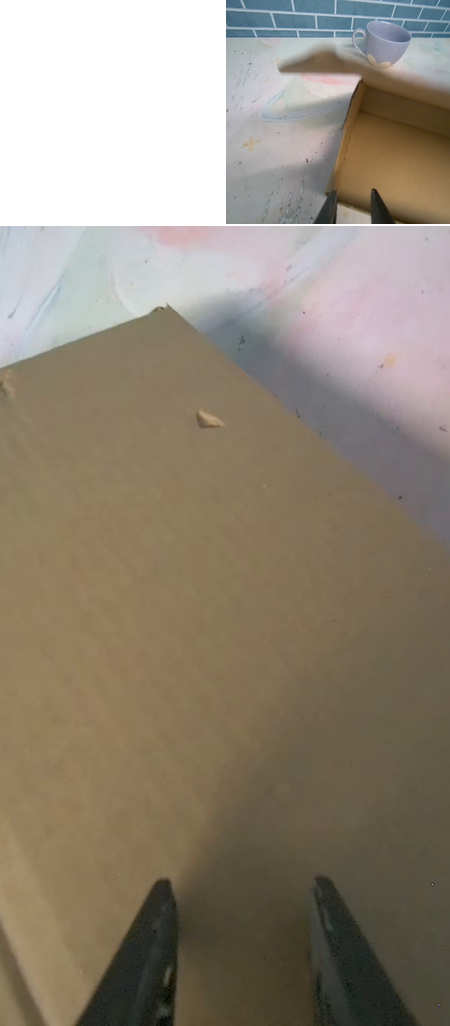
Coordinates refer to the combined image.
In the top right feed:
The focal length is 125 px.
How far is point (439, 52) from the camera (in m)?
0.49
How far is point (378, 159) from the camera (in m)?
0.20
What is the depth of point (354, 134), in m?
0.22
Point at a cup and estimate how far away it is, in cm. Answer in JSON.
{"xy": [387, 44], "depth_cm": 29.2}
